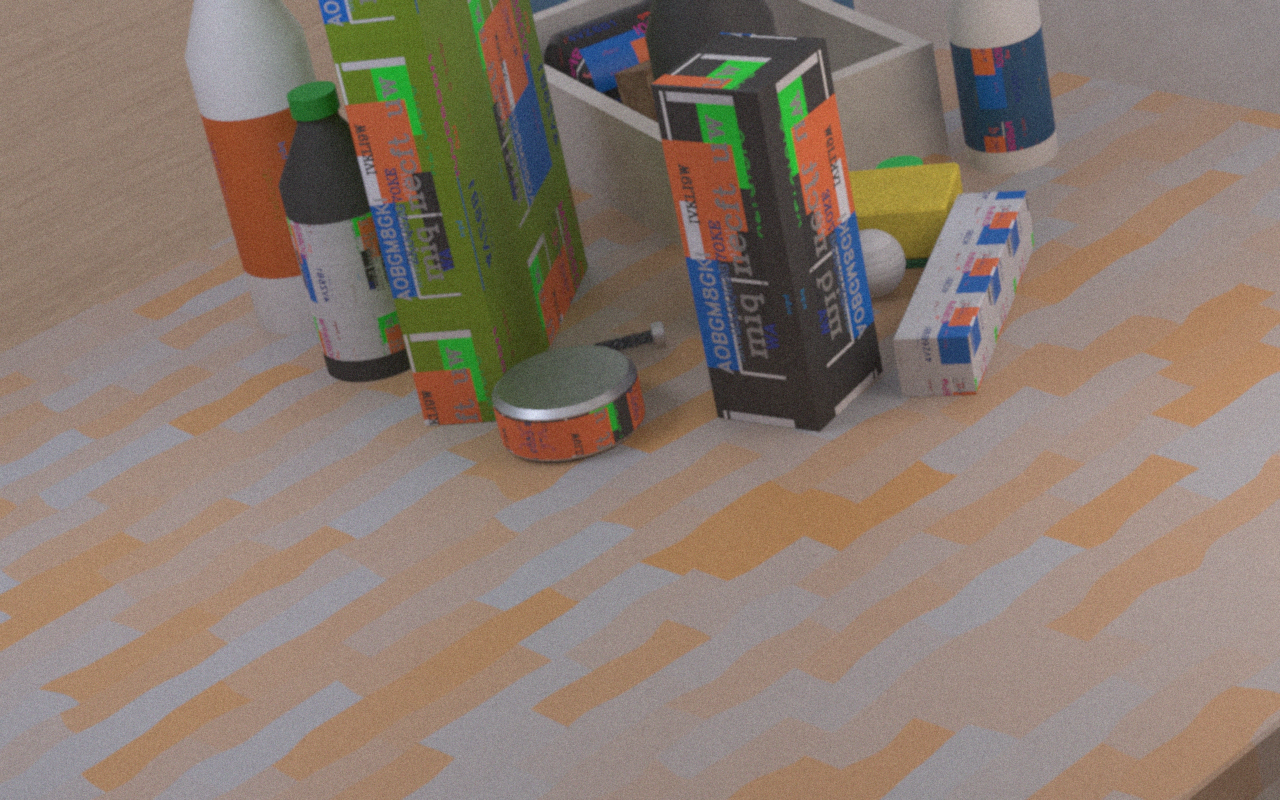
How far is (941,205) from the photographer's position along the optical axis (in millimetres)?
1844

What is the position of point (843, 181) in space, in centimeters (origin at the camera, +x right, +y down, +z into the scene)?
(11.3, -12.1, 169.3)

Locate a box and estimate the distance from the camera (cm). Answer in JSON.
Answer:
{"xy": [964, 295], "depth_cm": 173.6}

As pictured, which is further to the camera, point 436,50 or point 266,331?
point 266,331

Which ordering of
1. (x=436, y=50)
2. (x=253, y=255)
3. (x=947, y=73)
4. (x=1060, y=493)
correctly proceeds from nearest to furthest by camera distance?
(x=1060, y=493) → (x=436, y=50) → (x=253, y=255) → (x=947, y=73)

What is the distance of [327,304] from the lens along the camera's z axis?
1853mm

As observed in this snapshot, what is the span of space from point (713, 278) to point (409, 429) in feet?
0.744

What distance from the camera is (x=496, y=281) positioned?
69.84 inches

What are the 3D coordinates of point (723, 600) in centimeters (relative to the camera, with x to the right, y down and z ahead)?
(4.3, 10.3, 156.4)

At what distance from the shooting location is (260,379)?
1.905 metres

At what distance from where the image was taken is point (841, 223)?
1.697 m

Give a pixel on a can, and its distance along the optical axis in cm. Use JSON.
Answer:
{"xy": [568, 404], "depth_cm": 171.6}

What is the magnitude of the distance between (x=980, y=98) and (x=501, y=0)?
1.078 feet

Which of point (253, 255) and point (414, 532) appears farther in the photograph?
point (253, 255)

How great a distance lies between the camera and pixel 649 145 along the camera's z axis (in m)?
1.945

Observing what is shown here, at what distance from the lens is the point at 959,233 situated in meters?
1.810

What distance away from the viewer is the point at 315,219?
182.4 centimetres

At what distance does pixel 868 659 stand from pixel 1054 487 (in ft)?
0.572

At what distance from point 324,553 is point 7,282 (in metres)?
2.825
